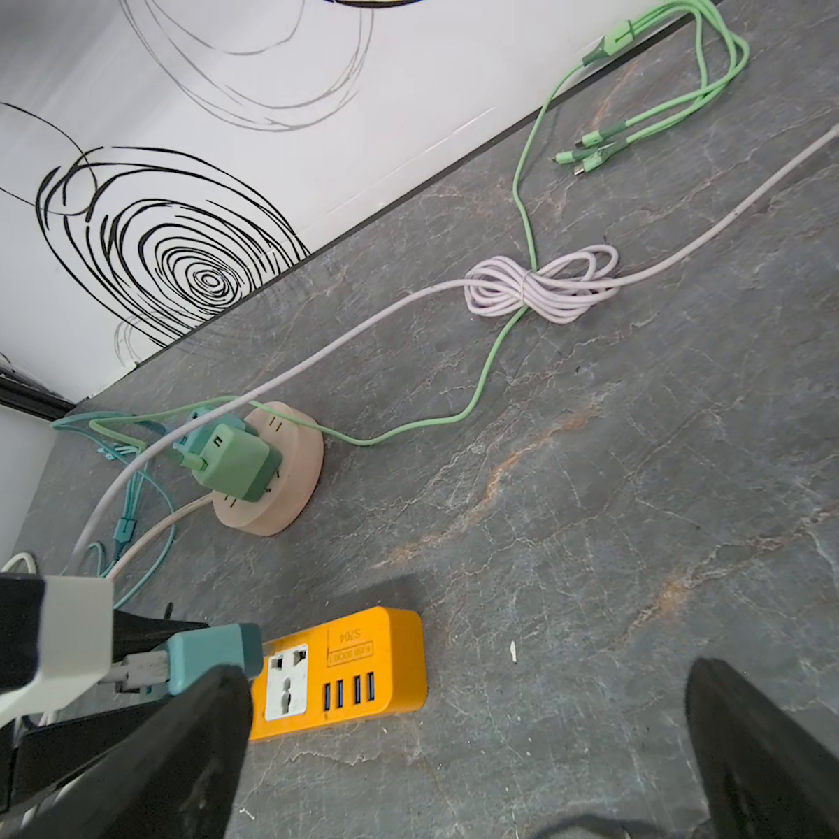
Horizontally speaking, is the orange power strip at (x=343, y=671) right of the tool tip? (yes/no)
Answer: No.
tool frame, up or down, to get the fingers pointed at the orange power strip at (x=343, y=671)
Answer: Down.
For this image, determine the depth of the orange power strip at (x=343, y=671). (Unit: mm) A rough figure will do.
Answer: 259 mm.
